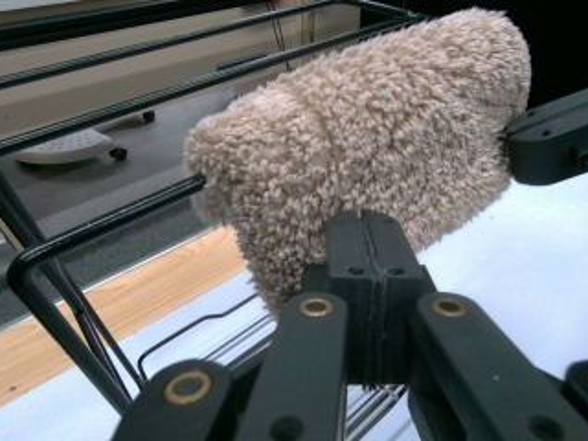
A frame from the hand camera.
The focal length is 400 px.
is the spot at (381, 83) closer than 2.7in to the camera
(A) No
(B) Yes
A
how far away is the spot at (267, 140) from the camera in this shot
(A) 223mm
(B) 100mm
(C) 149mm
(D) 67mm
B
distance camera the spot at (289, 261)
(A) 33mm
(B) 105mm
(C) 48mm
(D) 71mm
B
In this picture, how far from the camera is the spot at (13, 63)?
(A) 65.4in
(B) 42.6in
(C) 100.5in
B
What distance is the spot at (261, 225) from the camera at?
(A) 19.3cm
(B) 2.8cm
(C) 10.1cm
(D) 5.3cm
C
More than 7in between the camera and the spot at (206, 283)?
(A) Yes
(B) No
A
